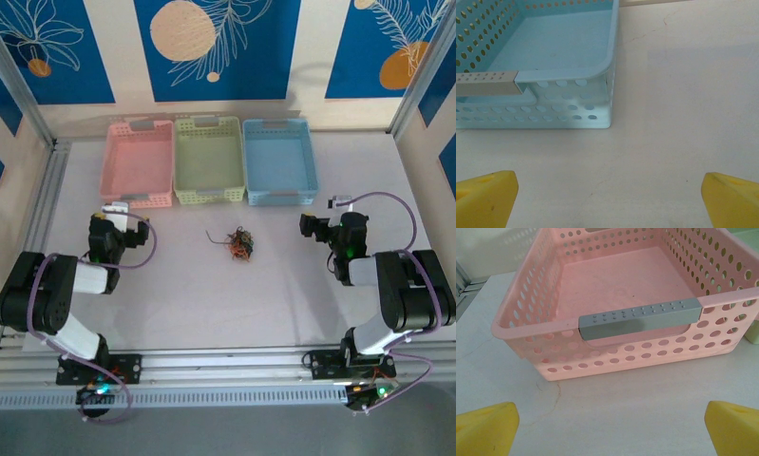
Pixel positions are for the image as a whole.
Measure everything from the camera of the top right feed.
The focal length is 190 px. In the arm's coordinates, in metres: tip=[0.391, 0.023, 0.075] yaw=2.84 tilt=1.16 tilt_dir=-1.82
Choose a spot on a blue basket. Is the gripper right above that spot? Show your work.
Blue basket: at (574, 76)
Going straight down, the gripper lands at: (617, 209)
Offset right in the picture ~ -0.021 m
Offset up in the picture ~ 0.060 m
Picture right, in the arm's axes = (cos(yaw), sin(yaw)) = (cos(2.84), sin(2.84)) = (-0.955, 0.297)
Picture up, in the arm's axes = (-sin(yaw), cos(yaw)) = (-0.297, -0.955)
Move = offset right * picture right + offset up * picture up = -0.021 * (-0.955, 0.297) + 0.060 * (-0.297, -0.955) = (0.002, -0.064) m
New position = tip + move = (0.391, 0.023) + (0.002, -0.064) = (0.393, -0.041) m
Length of the move = sqrt(0.002**2 + (-0.064)**2) = 0.064 m
Lined up (within 0.02 m)? 0.064 >= 0.02, so no
